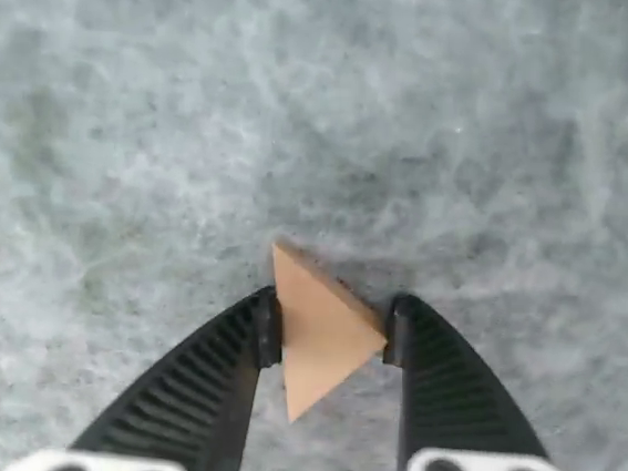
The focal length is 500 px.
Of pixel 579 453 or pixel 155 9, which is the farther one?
pixel 579 453

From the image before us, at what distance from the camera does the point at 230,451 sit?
0.297 feet

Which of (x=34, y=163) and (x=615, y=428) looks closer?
(x=34, y=163)

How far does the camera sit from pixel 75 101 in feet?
0.335

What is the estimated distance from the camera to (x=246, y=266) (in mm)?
118

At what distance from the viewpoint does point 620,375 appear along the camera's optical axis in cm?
13.3

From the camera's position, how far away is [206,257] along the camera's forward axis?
117 millimetres

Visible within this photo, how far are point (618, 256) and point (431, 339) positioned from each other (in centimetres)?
5.1

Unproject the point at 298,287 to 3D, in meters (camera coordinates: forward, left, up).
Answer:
(0.113, 0.003, -0.012)

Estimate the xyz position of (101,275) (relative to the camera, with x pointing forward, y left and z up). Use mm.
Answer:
(119, 50, -9)

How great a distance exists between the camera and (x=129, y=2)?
0.095 meters

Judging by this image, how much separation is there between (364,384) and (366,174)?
0.057 m

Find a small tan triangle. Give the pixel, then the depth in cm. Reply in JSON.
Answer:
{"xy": [319, 342], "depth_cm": 11.6}

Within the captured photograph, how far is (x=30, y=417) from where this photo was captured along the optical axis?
135mm

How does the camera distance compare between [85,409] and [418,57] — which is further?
[85,409]

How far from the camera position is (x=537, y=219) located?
4.51 inches

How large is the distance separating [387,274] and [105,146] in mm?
69

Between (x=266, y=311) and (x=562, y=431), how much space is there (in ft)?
0.301
